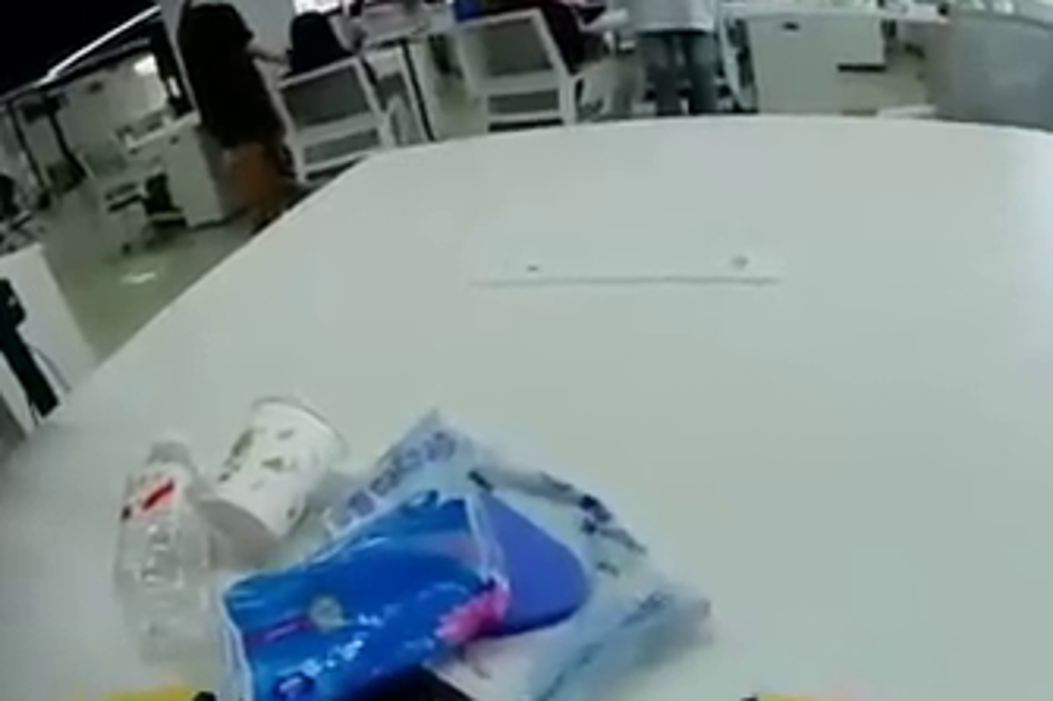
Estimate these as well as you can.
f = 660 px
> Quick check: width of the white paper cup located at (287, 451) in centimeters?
5.9
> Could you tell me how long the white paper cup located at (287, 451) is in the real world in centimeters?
9.5
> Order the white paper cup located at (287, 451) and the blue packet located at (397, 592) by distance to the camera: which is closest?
blue packet
